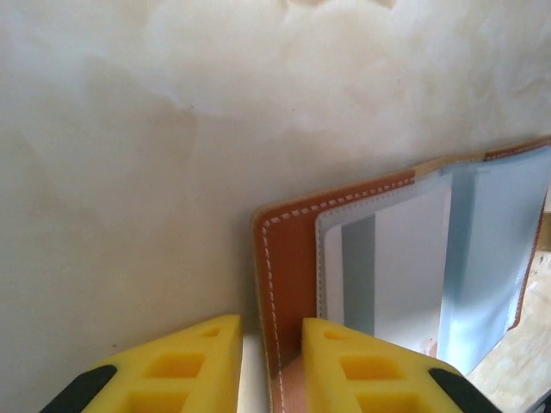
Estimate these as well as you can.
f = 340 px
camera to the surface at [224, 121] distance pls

Approx. 8 cm

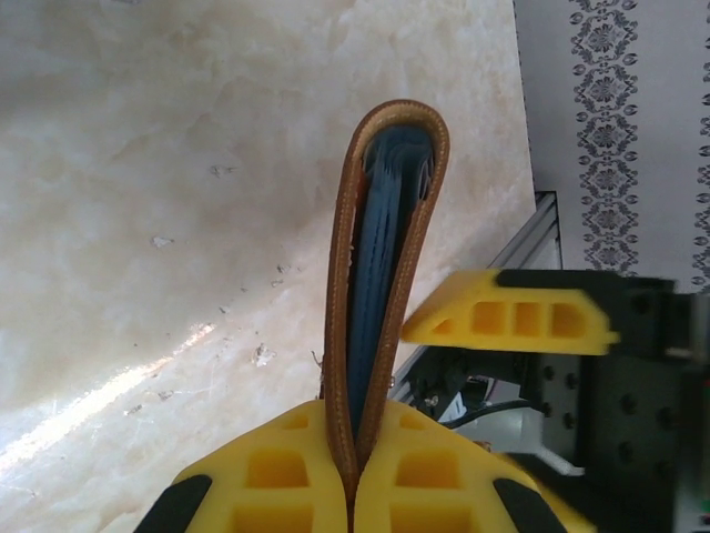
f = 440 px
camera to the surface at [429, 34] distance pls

Approx. 38 cm

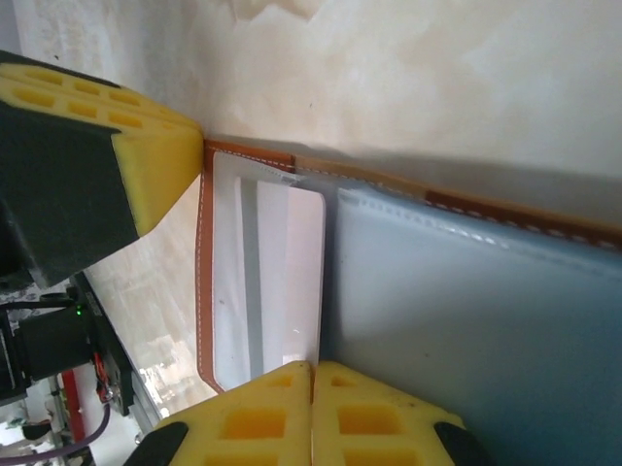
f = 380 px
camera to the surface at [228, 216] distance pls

Approx. 14 cm

